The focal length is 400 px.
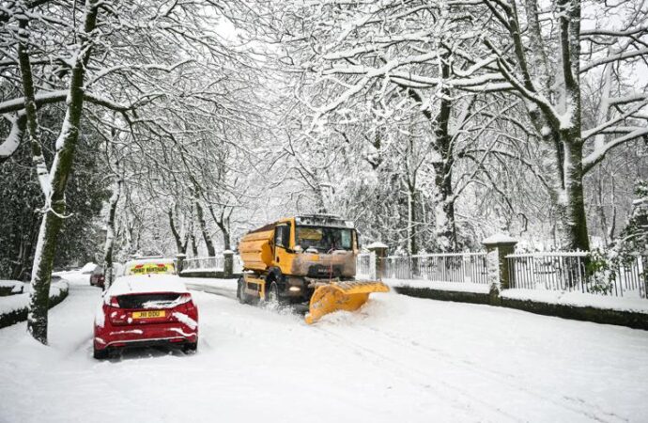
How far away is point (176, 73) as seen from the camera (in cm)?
1102

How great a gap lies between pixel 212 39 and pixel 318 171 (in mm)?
14109

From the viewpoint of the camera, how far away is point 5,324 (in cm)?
919

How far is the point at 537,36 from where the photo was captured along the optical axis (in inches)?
460

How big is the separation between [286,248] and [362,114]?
4.34m

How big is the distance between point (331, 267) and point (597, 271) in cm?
634

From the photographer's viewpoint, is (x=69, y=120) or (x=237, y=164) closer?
(x=69, y=120)

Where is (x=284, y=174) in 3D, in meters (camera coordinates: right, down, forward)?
(-2.37, -2.21, 24.00)

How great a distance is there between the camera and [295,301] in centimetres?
1133

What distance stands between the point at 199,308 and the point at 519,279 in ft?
30.9

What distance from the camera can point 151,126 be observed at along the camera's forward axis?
10.7 metres

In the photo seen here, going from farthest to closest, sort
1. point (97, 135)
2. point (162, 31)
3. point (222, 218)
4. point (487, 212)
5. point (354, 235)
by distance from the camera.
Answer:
1. point (222, 218)
2. point (487, 212)
3. point (97, 135)
4. point (354, 235)
5. point (162, 31)

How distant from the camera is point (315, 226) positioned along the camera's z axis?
39.0 ft

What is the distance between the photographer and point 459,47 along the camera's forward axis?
11.5 metres

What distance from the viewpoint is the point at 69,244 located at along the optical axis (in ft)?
69.1

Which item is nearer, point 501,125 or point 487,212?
point 501,125

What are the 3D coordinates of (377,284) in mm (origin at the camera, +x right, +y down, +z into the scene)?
(1315, 1803, 10000)

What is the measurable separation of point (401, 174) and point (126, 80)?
11.6 metres

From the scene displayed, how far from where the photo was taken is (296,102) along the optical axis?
547 inches

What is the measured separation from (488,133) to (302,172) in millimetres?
10504

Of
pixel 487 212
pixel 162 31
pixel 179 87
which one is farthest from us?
pixel 487 212

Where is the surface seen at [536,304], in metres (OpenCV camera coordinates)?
(5.23, 2.28, 9.93)

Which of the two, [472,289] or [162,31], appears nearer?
[162,31]
